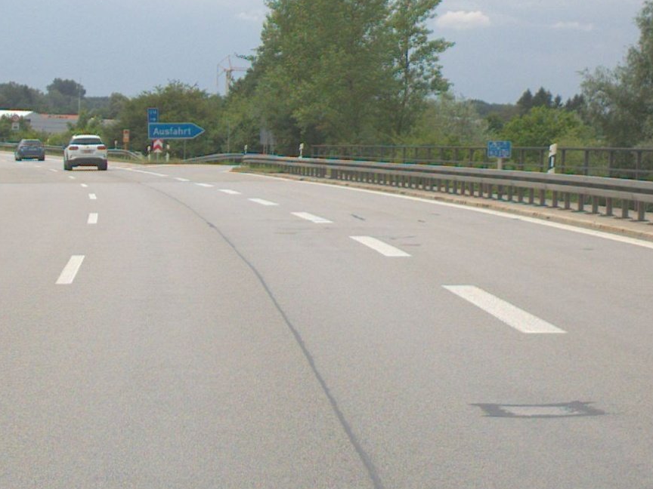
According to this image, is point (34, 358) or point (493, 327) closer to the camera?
point (34, 358)

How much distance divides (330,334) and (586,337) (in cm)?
193

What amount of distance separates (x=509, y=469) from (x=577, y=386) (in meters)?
3.95

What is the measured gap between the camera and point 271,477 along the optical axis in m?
11.5

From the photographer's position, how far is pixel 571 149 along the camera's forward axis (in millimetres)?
47169

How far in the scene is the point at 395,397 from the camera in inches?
586

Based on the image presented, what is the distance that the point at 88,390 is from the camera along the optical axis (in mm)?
15292

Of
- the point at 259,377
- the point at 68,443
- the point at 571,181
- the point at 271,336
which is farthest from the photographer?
the point at 571,181

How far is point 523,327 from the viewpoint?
19.8 metres

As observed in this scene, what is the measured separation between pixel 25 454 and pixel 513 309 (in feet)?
34.2

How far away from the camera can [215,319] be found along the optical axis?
20925 mm

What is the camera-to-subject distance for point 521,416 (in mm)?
13905

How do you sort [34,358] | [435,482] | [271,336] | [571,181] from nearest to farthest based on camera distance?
[435,482] → [34,358] → [271,336] → [571,181]

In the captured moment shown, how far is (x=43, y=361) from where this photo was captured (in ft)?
56.3

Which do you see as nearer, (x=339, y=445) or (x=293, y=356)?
(x=339, y=445)

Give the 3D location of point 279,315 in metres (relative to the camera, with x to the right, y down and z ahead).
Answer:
(-0.40, 0.58, 21.51)

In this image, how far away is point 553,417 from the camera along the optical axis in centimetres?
1383

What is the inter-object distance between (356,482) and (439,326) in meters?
9.06

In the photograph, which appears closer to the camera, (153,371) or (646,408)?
(646,408)

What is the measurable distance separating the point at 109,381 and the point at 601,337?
4.49 metres

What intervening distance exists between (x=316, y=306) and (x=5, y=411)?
870cm

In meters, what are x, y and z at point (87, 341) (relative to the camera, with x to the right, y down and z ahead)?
(-1.74, 0.71, 18.85)

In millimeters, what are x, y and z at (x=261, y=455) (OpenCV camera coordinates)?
(-311, 995, 12332)
